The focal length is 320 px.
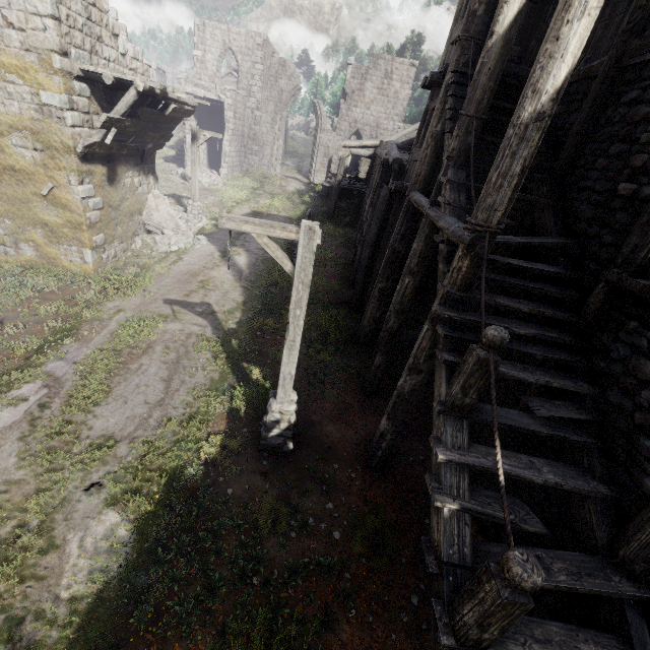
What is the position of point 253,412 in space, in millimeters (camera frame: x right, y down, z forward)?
(-1732, 2126, 7863)

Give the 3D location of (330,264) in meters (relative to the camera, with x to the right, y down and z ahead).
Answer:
(0.29, -3.14, 16.91)

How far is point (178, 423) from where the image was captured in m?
7.11

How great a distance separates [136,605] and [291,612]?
217 cm

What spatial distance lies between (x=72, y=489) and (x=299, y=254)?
5536mm

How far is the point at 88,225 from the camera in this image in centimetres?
1127

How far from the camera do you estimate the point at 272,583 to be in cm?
498

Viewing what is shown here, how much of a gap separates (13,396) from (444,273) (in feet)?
29.6

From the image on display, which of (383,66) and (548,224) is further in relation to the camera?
(383,66)

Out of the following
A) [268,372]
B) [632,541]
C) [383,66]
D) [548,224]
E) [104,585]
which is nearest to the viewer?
[632,541]

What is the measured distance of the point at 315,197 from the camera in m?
28.3

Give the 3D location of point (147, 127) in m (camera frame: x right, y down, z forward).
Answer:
(-6.60, -7.36, 12.11)

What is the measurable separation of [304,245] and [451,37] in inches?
329

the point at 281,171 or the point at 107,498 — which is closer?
the point at 107,498

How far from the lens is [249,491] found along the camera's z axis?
6.22m

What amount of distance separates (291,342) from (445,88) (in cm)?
692

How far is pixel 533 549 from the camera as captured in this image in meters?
3.84

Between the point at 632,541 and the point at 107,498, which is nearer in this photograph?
the point at 632,541

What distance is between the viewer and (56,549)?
15.7 feet

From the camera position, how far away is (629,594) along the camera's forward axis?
11.5ft

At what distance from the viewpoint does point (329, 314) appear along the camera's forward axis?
11.5m

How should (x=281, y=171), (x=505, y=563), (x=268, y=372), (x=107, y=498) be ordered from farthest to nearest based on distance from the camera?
(x=281, y=171)
(x=268, y=372)
(x=107, y=498)
(x=505, y=563)

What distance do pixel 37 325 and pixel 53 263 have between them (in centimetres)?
369
